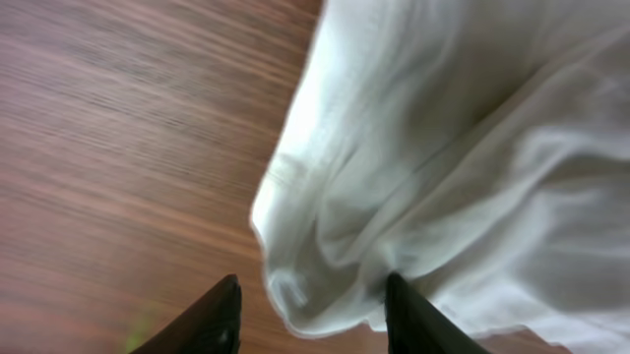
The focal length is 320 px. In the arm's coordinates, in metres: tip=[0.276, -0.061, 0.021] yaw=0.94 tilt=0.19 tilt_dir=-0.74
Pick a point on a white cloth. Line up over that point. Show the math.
White cloth: pixel (447, 180)
Spot straight below the gripper: (314, 228)
Offset right in the image ~ 0.042 m
Offset up in the image ~ 0.022 m
Image right, in the arm's axes = (cos(yaw), sin(yaw)) = (cos(0.94), sin(0.94)) = (0.590, 0.808)
Image up, in the arm's axes = (-sin(yaw), cos(yaw)) = (-0.808, 0.590)
Move = offset right * image right + offset up * image up = 0.042 * (0.590, 0.808) + 0.022 * (-0.808, 0.590) = (0.007, 0.047) m
Goal = tip + move = (0.276, -0.061) + (0.007, 0.047) = (0.283, -0.014) m
Length of the move = sqrt(0.007**2 + 0.047**2) = 0.048 m
Lined up to begin with (within 0.02 m)? 0.048 >= 0.02, so no
